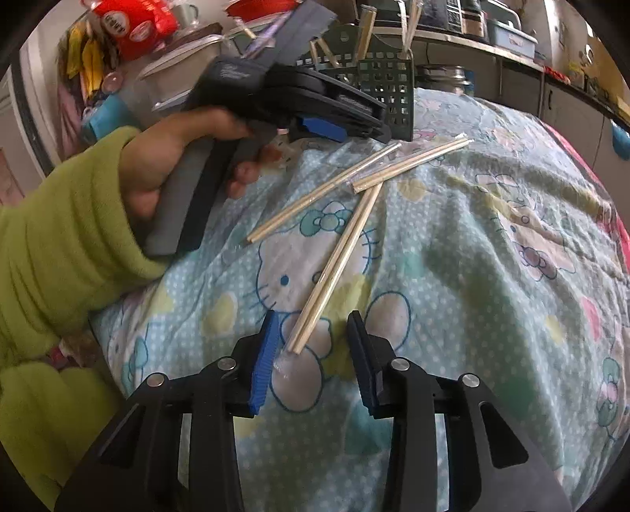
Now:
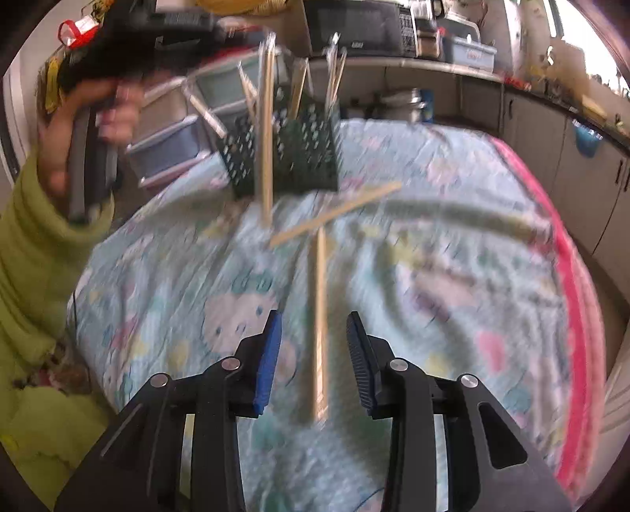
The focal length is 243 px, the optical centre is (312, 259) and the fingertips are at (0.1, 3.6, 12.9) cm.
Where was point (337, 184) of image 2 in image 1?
[412, 132]
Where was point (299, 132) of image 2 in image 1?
[372, 72]
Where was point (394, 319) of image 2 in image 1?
[510, 270]
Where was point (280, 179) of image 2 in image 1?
[347, 121]
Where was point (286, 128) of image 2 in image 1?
[358, 67]
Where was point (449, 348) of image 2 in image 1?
[560, 309]
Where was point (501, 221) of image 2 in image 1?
[575, 192]
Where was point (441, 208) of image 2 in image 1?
[522, 169]
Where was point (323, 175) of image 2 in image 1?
[397, 120]
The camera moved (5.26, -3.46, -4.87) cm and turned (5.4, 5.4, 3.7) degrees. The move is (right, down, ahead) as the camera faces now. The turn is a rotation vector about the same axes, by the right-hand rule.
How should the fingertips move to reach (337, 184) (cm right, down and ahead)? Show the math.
Match in image 1: (412, 132)
Lens distortion: too large to triangulate
Estimated depth ≈ 31.9 cm
Right of the camera ≈ 3.4 cm
Down from the camera ≈ -10.1 cm
Offset = (right, down, depth) - fingertips = (3.4, -10.1, 31.9) - (0.1, 3.6, 12.9) = (3.3, -13.7, 19.0) cm
Between the fingers? no
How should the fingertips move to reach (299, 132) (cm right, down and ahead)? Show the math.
Match in image 1: (372, 72)
Lens distortion: too large to triangulate
Estimated depth ≈ 27.9 cm
Right of the camera ≈ -1.7 cm
Down from the camera ≈ -16.1 cm
Offset = (right, down, depth) - fingertips = (-1.7, -16.1, 27.9) - (0.1, 3.6, 12.9) = (-1.8, -19.7, 15.0) cm
Between the fingers? no
